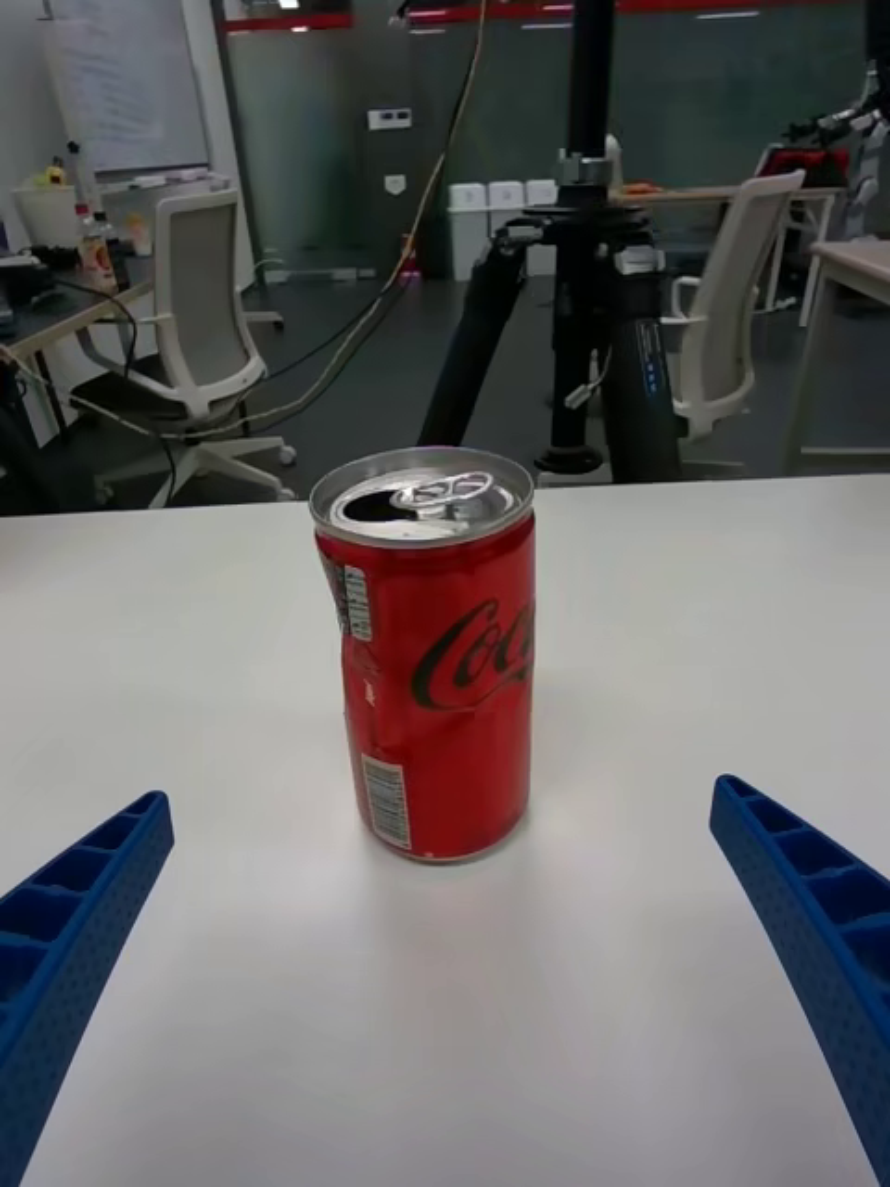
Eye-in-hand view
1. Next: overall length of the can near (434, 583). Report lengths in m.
~0.11 meters.
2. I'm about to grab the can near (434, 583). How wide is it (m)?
~0.05 meters.
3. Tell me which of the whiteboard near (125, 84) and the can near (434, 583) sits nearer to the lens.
The can.
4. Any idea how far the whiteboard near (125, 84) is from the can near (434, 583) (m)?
~4.00 meters.
